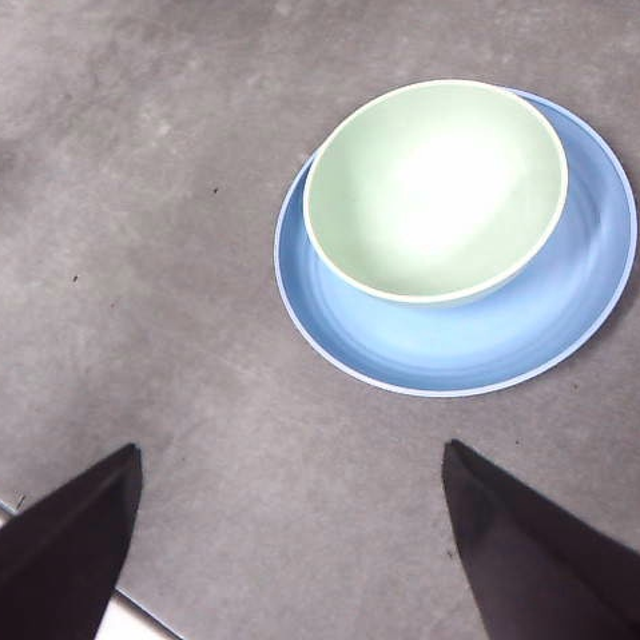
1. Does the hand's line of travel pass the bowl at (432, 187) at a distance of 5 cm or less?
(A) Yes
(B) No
B
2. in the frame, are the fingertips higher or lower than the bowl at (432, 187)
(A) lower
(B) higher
A
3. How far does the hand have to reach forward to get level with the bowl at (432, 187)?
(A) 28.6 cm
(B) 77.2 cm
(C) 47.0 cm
A
